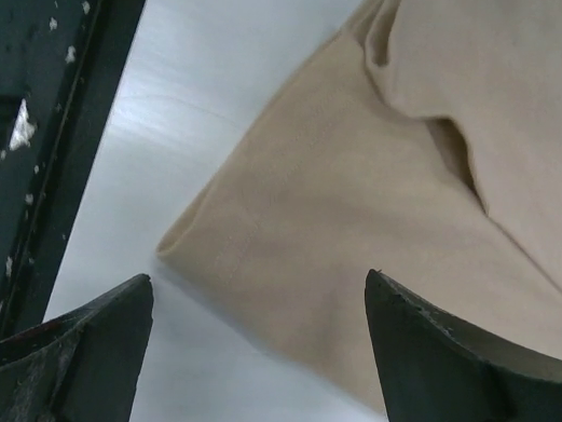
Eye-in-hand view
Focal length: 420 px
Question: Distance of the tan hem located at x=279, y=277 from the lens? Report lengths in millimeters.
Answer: 165 millimeters

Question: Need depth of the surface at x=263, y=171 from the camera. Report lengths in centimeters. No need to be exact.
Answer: 16 centimeters

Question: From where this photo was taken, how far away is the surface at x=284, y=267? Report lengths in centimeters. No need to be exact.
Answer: 16 centimeters

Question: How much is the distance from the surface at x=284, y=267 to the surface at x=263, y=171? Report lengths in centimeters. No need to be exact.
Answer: 4 centimeters

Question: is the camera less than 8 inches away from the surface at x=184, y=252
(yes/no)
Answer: Yes

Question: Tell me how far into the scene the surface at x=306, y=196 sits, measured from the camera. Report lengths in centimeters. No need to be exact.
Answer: 17 centimeters

